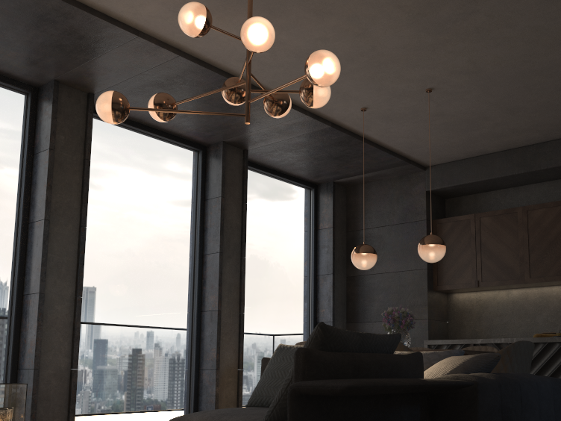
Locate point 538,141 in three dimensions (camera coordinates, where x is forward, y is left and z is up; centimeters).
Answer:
(704, -278, 74)

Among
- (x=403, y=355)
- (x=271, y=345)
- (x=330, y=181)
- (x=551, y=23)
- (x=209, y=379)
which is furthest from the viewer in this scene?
(x=330, y=181)

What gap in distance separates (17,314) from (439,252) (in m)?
3.50

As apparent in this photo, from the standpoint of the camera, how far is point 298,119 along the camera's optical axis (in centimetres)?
650

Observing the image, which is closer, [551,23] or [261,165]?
[551,23]

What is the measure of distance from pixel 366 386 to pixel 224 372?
16.1 ft

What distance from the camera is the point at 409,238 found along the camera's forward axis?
795cm

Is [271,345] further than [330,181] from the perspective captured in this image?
No

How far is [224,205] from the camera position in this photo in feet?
23.0

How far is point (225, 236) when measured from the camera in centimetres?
700

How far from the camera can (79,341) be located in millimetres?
5532

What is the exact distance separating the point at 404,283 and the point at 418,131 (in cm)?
197

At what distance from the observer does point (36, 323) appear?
5.29 m

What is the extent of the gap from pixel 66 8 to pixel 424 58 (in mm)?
2652

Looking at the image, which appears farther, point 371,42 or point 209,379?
point 209,379

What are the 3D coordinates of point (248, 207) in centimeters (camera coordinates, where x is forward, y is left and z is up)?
(772, 36, 2)

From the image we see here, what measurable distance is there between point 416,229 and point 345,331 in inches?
223

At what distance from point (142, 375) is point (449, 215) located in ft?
13.8

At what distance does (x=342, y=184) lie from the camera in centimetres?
863

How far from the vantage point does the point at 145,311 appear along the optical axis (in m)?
6.42

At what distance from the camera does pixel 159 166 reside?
269 inches

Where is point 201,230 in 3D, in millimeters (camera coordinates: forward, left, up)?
(7064, 839, -215)

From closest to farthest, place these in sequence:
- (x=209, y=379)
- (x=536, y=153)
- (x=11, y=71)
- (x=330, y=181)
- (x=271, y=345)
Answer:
(x=11, y=71) → (x=209, y=379) → (x=536, y=153) → (x=271, y=345) → (x=330, y=181)
